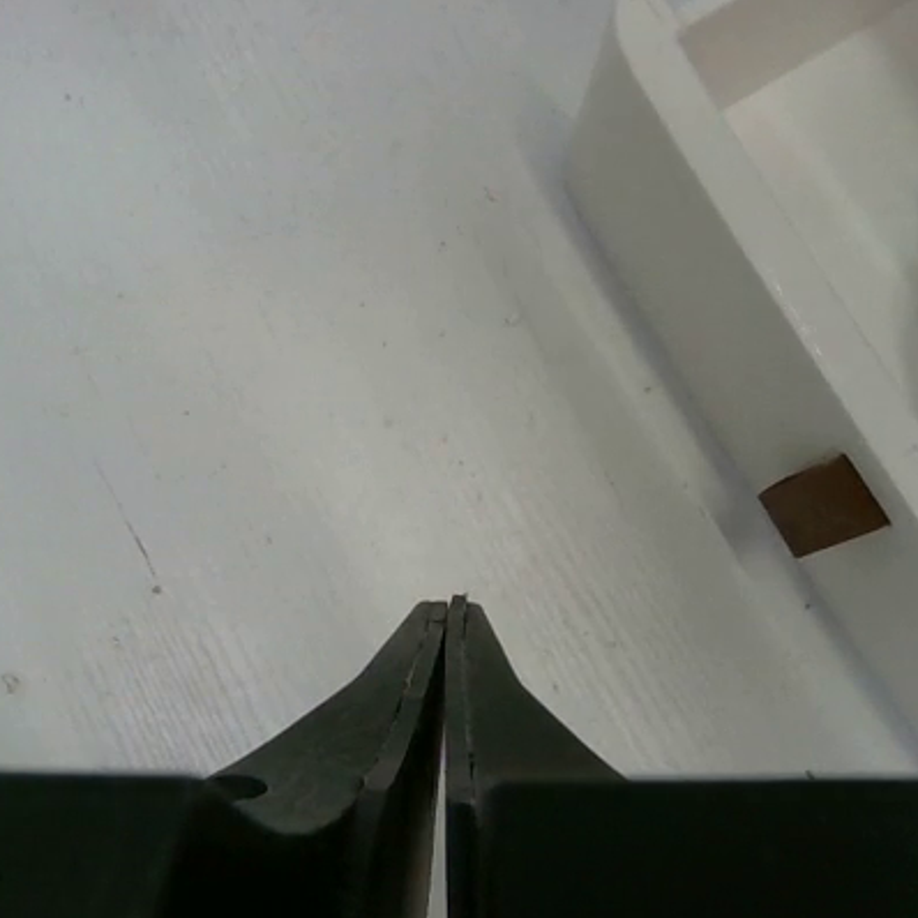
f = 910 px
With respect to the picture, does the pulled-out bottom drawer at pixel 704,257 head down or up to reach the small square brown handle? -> down
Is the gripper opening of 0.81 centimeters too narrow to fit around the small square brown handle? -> yes
